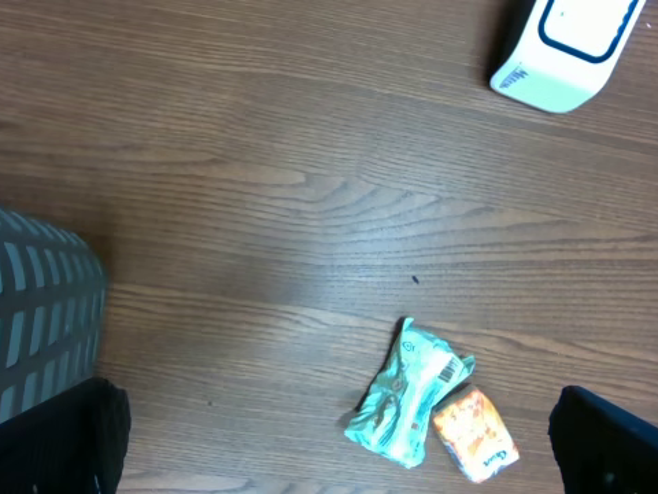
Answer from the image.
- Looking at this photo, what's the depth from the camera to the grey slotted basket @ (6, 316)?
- Roughly 19.9 cm.
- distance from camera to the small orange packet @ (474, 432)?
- Looks like 39.9 cm.
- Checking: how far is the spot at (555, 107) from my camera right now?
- 42.4 cm from the camera.
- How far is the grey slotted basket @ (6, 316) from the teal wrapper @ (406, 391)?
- Somewhere around 30.2 cm.
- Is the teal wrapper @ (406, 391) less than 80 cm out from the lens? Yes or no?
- yes
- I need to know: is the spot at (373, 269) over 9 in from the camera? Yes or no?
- yes
